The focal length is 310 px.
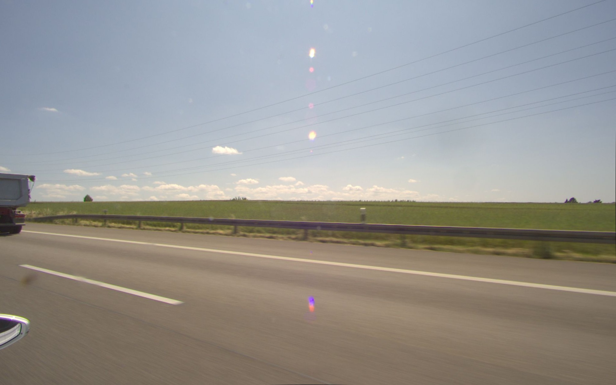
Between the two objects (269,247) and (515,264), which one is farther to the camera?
(269,247)

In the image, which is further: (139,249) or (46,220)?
(46,220)

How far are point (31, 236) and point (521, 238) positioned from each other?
19245 millimetres

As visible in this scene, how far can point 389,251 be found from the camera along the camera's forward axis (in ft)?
32.3

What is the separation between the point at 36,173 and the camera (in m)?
16.3

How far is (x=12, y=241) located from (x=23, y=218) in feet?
16.0

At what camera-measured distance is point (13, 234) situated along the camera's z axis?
15.2 meters

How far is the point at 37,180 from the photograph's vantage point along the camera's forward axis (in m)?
16.1

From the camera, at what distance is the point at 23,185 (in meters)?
15.6

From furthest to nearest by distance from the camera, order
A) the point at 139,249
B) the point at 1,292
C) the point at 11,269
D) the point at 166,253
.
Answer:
the point at 139,249 > the point at 166,253 > the point at 11,269 > the point at 1,292

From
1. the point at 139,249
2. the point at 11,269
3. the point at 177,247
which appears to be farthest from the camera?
the point at 177,247

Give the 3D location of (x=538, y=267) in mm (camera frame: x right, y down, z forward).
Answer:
(5360, 1549, 7331)

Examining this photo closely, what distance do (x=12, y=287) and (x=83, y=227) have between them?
16.2 m

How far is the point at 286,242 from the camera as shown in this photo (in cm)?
1204

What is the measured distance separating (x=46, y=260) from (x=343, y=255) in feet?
25.9

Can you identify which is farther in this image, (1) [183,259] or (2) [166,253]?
(2) [166,253]

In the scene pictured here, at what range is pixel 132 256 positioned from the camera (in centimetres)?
876

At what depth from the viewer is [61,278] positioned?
6.30 meters

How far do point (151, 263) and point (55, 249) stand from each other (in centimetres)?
498

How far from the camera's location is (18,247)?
10.6 m

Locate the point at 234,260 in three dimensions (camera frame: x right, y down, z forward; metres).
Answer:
(-1.89, 1.54, 8.05)

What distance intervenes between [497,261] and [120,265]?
9370 mm

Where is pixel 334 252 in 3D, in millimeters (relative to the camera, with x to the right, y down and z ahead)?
(805, 1597, 9652)
